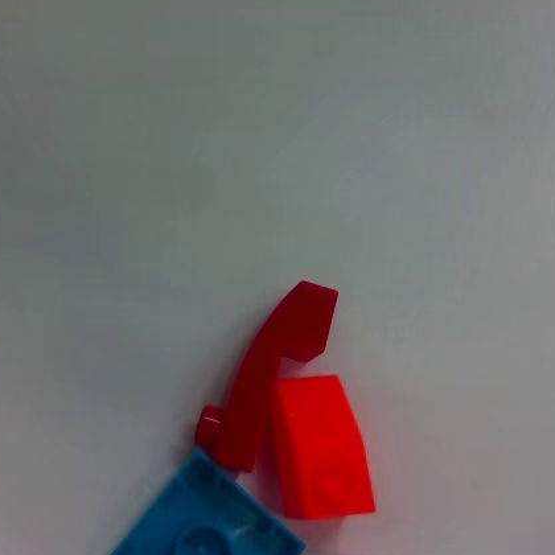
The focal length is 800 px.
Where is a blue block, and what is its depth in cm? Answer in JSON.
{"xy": [204, 518], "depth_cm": 18.3}
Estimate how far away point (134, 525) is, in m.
0.185
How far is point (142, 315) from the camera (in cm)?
20.0
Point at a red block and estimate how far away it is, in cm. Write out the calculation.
Position in the image: (324, 473)
Edge pixels: (309, 378), (331, 517)
Span in pixels = √((331 - 309)² + (517 - 378)²) = 141 px
Physical span ≈ 3.2 cm
Depth = focal length × physical span / span in pixels = 800 × 3.2 / 141 = 18.2 cm
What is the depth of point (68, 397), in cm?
19.3
